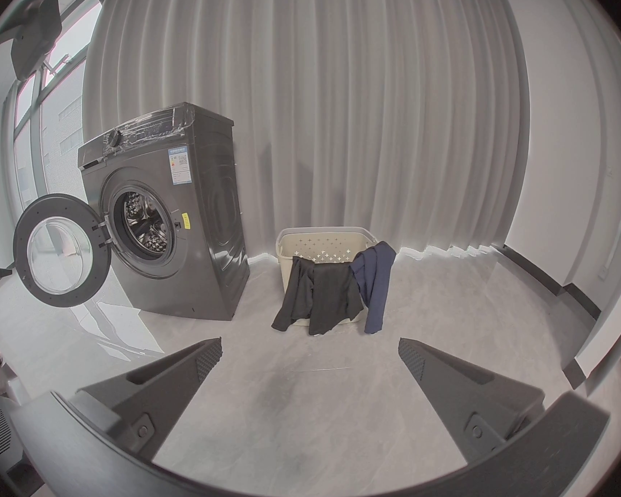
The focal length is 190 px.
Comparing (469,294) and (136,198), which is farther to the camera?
(469,294)

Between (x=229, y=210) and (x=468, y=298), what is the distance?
1.363 metres

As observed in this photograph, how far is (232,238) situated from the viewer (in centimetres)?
82.6

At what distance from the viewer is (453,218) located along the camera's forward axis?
1.209 meters

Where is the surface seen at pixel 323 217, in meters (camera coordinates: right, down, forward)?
(0.081, -0.194, 1.160)

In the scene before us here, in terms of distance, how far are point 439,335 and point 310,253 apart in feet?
2.337

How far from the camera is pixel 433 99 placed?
85.1 centimetres

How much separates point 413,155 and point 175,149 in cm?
117.3

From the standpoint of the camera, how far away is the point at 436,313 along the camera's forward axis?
825 millimetres

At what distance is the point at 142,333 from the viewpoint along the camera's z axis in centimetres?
65.7

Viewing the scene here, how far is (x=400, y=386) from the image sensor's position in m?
0.532

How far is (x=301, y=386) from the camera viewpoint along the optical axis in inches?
21.77

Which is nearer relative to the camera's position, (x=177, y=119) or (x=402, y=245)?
(x=177, y=119)

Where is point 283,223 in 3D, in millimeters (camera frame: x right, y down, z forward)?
(-168, -159, 1182)

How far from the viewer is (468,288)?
963mm

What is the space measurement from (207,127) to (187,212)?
30.1 cm

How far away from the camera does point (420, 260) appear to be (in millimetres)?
1271

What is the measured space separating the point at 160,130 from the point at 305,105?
755mm

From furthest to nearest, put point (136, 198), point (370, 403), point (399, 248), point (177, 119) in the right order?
point (399, 248), point (136, 198), point (370, 403), point (177, 119)

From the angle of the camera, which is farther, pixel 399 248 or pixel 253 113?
pixel 399 248

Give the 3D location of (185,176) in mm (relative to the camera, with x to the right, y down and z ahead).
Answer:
(-377, -218, 483)

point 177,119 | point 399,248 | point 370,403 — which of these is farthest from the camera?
point 399,248

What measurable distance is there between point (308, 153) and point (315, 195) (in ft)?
0.803
